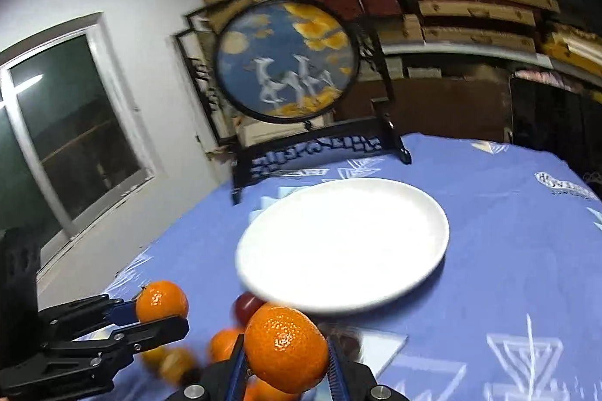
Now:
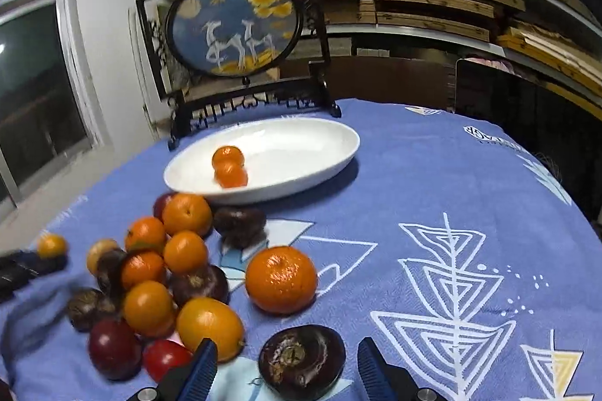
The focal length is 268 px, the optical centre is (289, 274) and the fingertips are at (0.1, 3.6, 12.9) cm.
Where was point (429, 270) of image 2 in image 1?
[509, 395]
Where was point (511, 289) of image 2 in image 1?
out of view
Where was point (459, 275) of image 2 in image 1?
[533, 399]
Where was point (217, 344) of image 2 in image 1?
out of view
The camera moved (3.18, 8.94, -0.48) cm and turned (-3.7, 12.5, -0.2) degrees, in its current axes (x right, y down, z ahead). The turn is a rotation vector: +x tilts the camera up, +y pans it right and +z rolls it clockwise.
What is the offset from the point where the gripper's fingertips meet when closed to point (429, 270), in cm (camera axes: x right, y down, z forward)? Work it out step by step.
Same point in image 1: (509, 395)
Lens distortion: too large to triangulate
Depth ≈ 18.3 cm
Right of the camera ≈ 10.6 cm
Down from the camera ≈ -0.3 cm
From the fingertips = (right, down, depth) - fingertips = (10.6, -0.3, 18.3) - (0.1, 3.6, 12.9) = (10.5, -3.9, 5.4) cm
Between the fingers? no
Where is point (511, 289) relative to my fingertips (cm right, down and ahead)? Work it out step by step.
Same point in image 1: out of view, so can't triangulate
Depth ≈ 15.4 cm
Right of the camera ≈ 17.2 cm
Down from the camera ≈ 1.2 cm
From the fingertips = (right, down, depth) - fingertips = (17.2, 1.2, 15.4) - (0.1, 3.6, 12.9) = (17.1, -2.4, 2.5) cm
Between the fingers? no
